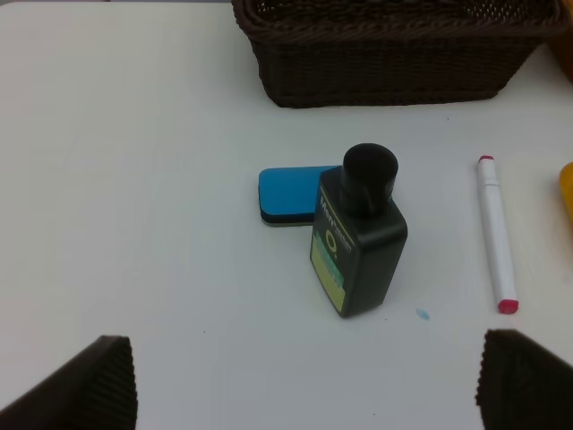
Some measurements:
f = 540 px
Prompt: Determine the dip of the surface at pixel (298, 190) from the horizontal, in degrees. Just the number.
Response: 3

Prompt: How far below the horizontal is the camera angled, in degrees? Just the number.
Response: 54

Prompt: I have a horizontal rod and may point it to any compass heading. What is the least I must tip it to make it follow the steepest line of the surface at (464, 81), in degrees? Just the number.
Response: 80

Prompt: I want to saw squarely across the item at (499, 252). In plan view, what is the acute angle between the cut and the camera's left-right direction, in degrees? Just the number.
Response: 1

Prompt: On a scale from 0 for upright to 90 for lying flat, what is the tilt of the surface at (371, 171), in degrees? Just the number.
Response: 88

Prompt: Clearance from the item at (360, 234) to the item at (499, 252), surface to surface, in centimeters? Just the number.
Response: 8.9

